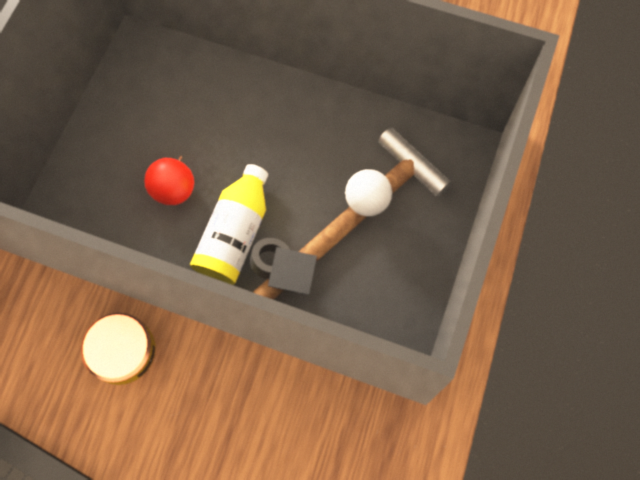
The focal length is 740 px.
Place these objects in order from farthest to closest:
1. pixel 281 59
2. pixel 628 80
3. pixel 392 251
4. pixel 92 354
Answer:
1. pixel 628 80
2. pixel 281 59
3. pixel 392 251
4. pixel 92 354

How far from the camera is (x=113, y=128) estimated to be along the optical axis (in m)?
1.027

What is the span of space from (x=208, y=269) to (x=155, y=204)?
0.146 meters

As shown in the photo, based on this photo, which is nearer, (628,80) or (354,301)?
(354,301)

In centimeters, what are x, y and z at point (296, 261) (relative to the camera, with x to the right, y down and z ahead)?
(-2.9, 2.6, 90.4)

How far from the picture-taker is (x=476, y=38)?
84.7 centimetres

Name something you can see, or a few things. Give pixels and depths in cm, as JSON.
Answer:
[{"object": "can", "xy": [118, 348], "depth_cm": 89.3}, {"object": "ball", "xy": [368, 193], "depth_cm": 90.1}]

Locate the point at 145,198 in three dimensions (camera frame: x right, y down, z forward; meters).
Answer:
(-0.235, -0.056, 0.992)

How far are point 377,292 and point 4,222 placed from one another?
0.448 m

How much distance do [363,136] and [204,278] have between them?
1.255 feet

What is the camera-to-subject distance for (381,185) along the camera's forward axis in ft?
2.971

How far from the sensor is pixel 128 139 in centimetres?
102.1

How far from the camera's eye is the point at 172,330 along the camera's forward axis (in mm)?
935

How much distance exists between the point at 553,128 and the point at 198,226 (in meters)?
1.083

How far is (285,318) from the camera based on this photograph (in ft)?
2.346

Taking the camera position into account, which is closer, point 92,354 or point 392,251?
point 92,354

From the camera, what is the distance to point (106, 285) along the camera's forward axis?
36.79 inches

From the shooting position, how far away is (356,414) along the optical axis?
0.897m
